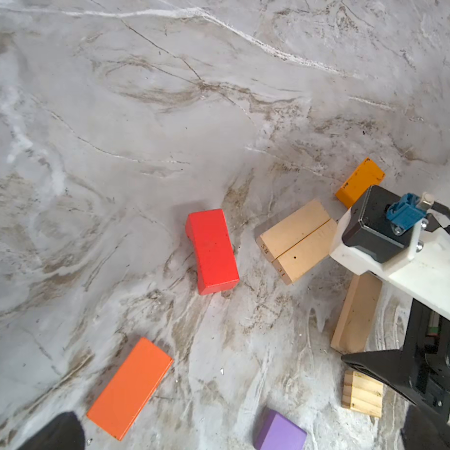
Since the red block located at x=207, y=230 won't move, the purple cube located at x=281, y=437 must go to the left in the image to meet it.
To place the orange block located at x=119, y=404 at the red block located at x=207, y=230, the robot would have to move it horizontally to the right in the image.
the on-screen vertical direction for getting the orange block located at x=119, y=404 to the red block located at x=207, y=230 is up
